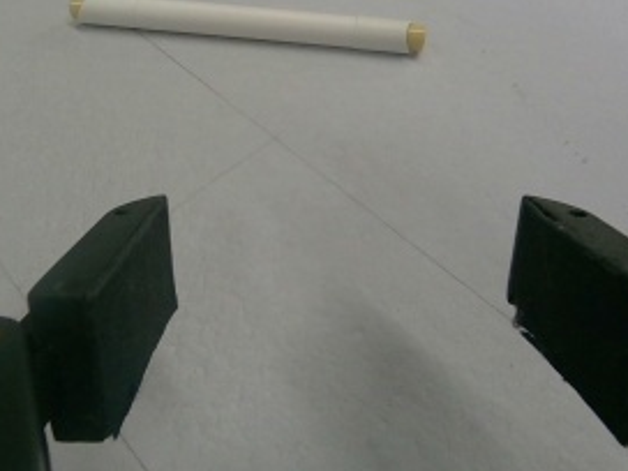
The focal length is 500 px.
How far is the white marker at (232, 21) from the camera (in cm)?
20.3
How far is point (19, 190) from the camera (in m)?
0.162
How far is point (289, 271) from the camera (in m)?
0.147
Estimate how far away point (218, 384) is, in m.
0.127
